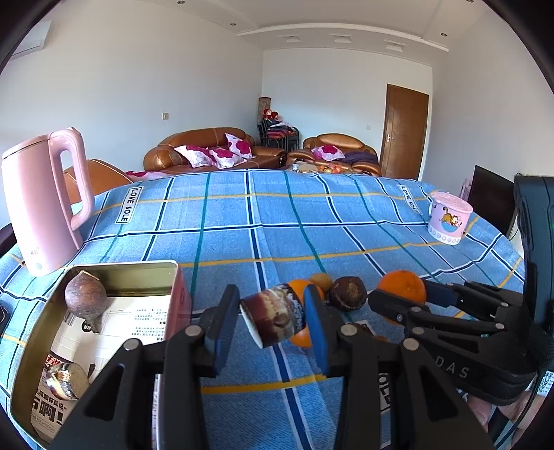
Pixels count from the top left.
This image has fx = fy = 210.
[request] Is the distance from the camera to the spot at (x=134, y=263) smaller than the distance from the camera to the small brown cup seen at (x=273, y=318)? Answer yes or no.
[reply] No.
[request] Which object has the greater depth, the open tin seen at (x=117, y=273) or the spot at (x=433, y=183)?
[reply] The spot at (x=433, y=183).
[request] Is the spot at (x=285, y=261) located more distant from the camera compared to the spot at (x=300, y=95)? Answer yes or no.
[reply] No.
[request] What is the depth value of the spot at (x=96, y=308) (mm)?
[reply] 144 millimeters.
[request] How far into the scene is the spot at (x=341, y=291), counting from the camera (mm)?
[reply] 192 millimeters.
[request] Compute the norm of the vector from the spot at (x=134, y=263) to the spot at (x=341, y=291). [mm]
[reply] 204 millimeters.
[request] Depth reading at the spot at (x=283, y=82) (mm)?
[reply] 3538 millimeters.
